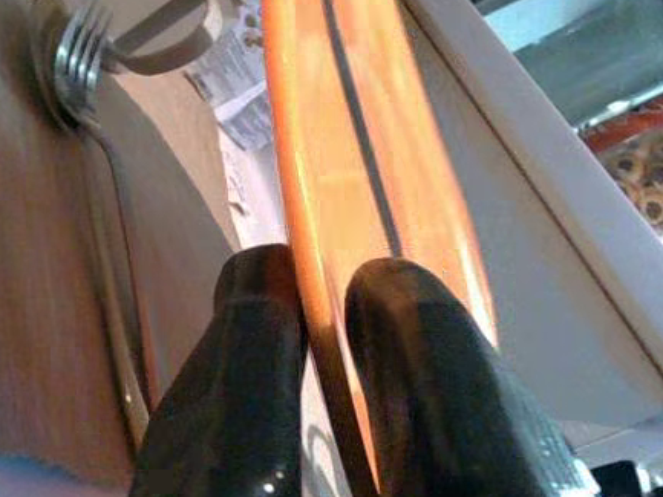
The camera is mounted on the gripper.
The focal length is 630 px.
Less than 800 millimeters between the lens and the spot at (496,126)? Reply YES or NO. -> YES
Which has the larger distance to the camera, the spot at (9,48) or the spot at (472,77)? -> The spot at (472,77)
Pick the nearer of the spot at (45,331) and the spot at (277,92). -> The spot at (277,92)
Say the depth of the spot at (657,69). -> 685 millimeters
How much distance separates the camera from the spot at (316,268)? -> 86 millimeters
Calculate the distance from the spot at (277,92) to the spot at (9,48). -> 165 millimeters
